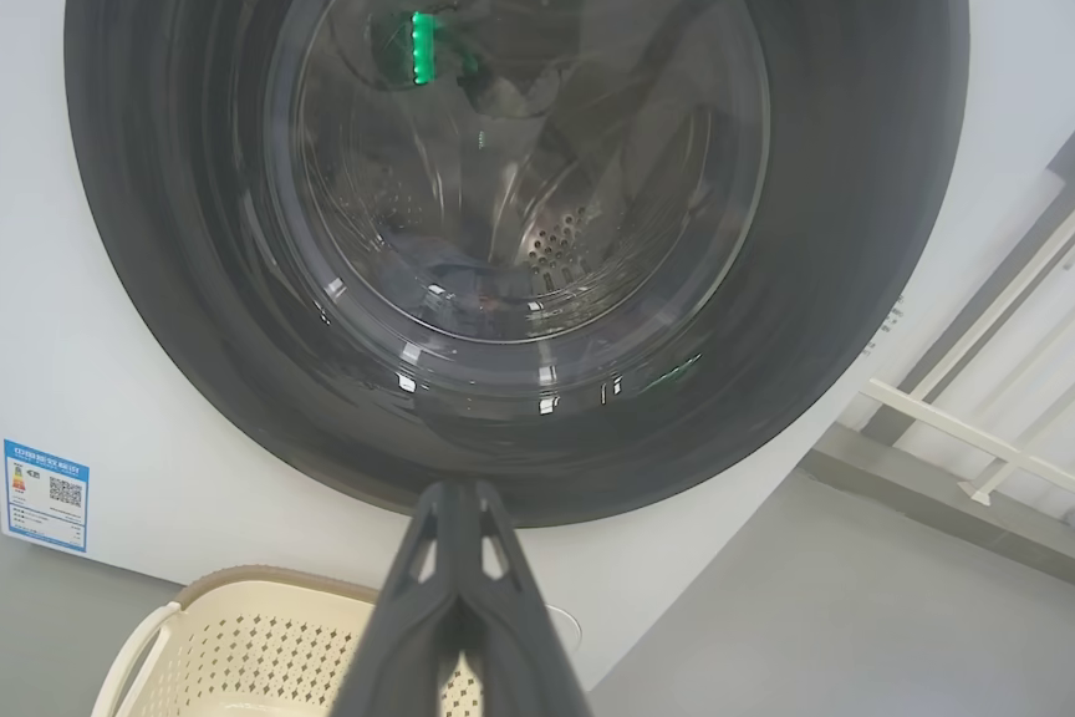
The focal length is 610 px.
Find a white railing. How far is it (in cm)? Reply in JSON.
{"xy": [1050, 449], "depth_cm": 159.2}
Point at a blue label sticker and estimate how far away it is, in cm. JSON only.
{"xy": [49, 481], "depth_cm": 48.8}
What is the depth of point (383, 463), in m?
0.431
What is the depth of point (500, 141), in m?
0.361
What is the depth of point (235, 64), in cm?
32.5
